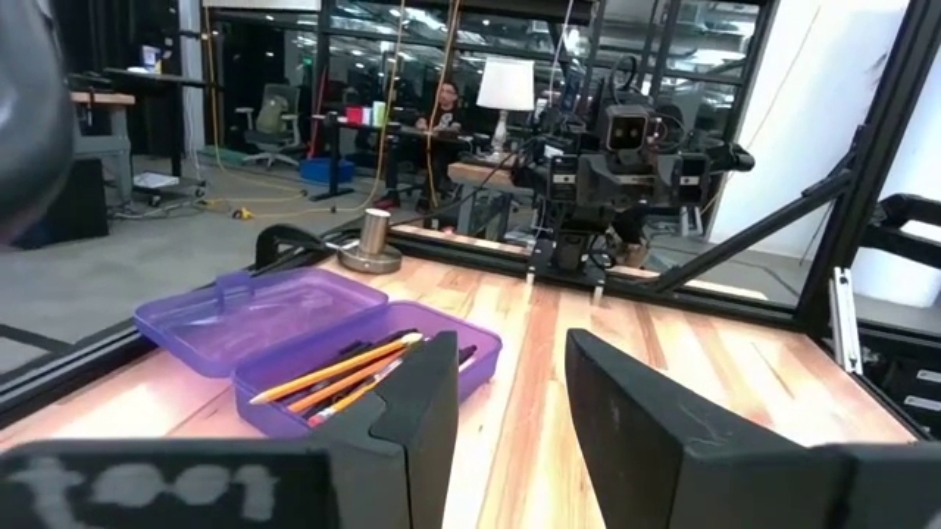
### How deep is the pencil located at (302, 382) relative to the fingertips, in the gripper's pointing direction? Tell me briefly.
197 mm in the pointing direction.

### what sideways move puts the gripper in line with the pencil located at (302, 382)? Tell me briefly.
Roughly 134 mm to the left.

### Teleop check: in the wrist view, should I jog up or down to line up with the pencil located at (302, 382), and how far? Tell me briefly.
Target offset 138 mm down.

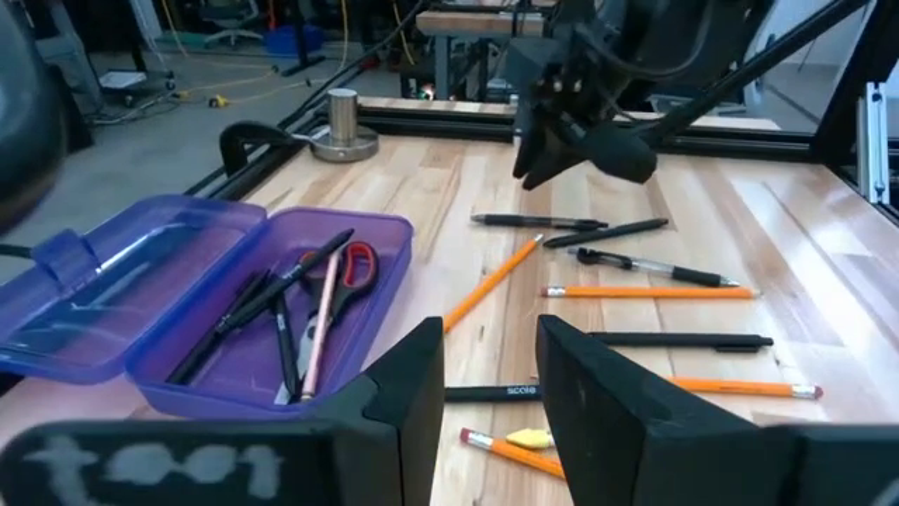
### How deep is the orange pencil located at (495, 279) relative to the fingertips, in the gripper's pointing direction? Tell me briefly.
276 mm in the pointing direction.

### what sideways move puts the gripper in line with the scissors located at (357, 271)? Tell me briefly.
Roughly 96 mm to the left.

